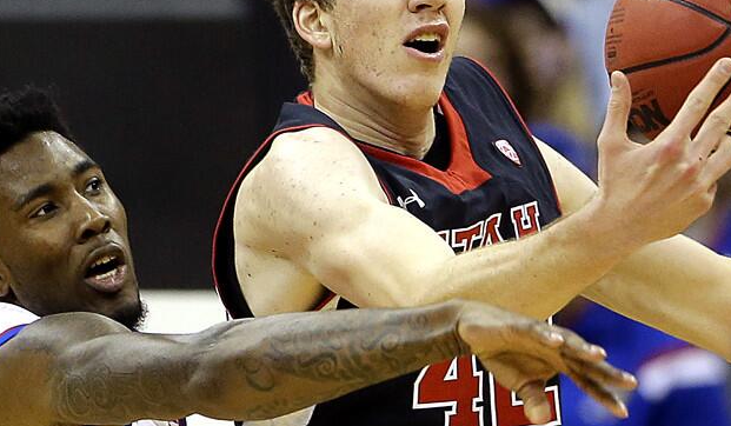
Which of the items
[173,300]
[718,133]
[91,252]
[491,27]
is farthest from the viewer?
[491,27]

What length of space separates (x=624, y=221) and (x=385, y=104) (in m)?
1.50

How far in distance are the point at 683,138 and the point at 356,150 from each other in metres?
1.21

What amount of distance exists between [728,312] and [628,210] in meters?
1.84

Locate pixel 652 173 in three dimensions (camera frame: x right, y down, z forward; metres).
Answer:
(0.47, -0.06, 6.96)

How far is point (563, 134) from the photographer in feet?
49.1

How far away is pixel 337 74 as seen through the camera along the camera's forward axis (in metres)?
8.53

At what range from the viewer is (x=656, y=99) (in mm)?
8529

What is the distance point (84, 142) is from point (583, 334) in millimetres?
2700

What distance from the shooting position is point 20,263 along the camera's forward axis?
27.7 ft

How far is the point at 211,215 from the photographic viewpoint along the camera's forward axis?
38.7ft

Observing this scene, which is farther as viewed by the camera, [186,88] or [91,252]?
[186,88]

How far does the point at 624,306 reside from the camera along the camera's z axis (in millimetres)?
9079

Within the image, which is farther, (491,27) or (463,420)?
(491,27)

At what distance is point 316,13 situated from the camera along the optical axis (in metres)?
8.55

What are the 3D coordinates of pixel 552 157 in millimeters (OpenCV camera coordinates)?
(410, -123, 9276)

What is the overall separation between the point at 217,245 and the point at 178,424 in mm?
860

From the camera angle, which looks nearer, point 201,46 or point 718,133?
point 718,133

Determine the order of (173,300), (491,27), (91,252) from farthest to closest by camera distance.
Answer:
(491,27) > (173,300) > (91,252)

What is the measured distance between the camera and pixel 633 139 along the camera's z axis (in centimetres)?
925

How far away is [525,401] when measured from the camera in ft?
20.5

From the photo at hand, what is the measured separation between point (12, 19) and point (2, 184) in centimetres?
369

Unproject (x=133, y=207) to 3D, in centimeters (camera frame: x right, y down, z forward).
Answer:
(-65, -1, 1183)
